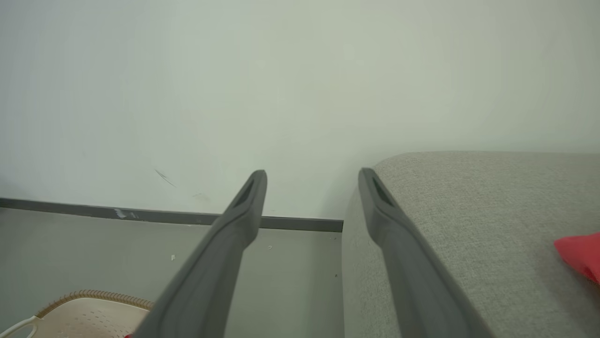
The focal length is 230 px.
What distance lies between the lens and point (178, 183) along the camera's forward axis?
58.0 cm

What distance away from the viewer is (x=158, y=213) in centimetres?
65.7

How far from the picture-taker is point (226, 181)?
0.562 m

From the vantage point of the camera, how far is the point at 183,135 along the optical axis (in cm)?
49.4

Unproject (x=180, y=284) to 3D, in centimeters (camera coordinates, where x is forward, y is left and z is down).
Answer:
(5.8, 3.1, 3.0)

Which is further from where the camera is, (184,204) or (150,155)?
(184,204)

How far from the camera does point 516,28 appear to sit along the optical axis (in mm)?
315

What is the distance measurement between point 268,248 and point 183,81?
1.406ft

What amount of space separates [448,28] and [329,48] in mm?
172

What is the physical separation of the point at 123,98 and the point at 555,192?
2.222 ft

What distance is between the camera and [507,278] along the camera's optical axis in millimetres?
165

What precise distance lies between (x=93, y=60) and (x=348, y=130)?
0.495m

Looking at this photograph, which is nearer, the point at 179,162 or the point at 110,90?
the point at 110,90

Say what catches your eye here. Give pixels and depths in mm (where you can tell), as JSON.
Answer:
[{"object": "red garment", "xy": [581, 255]}, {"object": "seat", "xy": [469, 211], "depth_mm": 221}, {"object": "dark baseboard", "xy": [140, 214], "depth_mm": 668}]

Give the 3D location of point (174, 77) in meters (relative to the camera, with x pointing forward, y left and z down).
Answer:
(0.418, 0.232, -0.165)

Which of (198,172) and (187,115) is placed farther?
(198,172)

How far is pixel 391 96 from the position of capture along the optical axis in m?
0.397

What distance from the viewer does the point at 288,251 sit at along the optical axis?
1.943 feet
